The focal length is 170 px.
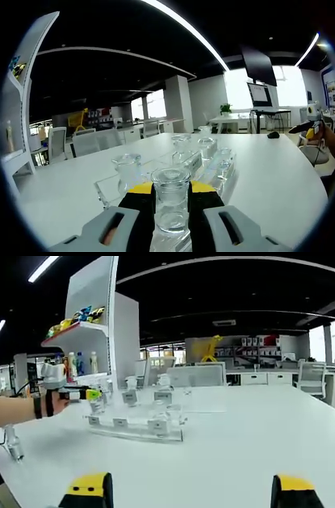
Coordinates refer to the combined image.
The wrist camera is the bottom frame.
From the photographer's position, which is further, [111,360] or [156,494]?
[111,360]

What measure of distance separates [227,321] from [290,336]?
235.7 cm

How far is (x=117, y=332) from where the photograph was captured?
3.27 meters

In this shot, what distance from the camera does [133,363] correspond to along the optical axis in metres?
3.73

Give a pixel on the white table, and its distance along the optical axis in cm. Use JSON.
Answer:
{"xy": [234, 467], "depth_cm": 25.6}

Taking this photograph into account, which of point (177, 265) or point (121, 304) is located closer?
point (177, 265)

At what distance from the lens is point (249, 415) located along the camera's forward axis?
512 millimetres

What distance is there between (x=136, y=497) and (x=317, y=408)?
2.193 feet

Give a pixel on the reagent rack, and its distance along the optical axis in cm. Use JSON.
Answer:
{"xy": [133, 426], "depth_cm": 43.3}

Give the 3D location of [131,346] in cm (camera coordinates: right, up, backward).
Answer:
(-81.3, 77.8, -367.1)

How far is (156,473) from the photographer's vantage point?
27.0 centimetres

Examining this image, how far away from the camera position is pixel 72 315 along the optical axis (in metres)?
1.48

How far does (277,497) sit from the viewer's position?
0.06 metres

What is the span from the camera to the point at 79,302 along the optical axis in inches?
55.80

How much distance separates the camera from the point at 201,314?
5.03 meters

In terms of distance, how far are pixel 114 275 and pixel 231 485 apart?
1.65 meters

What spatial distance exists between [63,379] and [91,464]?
0.891ft

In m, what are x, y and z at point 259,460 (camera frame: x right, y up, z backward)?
(0.167, -0.145, -0.257)

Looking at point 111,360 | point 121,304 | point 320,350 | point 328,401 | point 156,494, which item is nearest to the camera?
point 156,494
